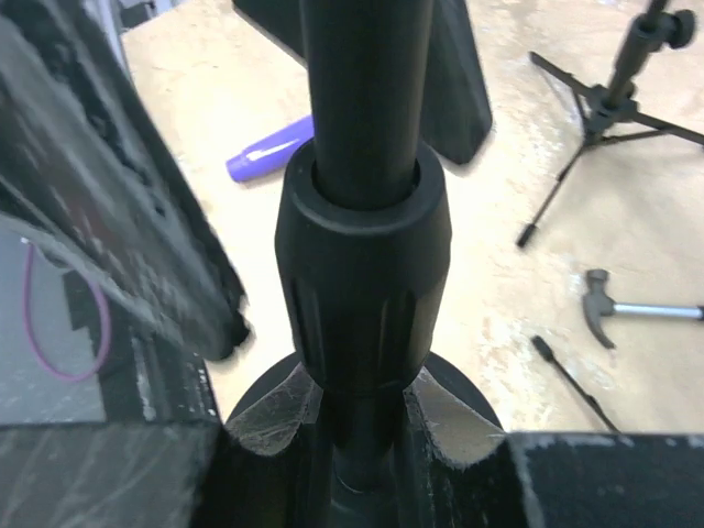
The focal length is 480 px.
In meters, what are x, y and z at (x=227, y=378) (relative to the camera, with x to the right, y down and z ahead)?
(-0.119, 0.110, 0.461)

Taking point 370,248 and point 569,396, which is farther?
point 569,396

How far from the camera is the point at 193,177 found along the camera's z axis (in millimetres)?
523

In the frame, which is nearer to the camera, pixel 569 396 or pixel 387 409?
pixel 387 409

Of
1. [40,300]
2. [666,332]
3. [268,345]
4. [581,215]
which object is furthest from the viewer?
[40,300]

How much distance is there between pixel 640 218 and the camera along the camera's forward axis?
0.400 m

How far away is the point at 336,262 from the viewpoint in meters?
0.064

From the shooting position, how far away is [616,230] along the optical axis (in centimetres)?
40.3

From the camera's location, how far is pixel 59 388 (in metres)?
0.495

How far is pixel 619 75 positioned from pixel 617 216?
0.133 metres

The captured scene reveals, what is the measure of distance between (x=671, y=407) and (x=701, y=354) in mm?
49

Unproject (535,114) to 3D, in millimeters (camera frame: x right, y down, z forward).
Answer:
(173, -141, 444)

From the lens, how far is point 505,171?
43.9 cm

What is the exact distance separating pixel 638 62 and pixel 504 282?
0.194 metres

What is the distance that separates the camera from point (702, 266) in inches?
14.94

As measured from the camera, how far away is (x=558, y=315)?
399 mm

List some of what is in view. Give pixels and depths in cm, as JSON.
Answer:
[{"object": "hammer", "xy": [703, 314], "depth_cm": 36.1}]

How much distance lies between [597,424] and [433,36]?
0.383 meters
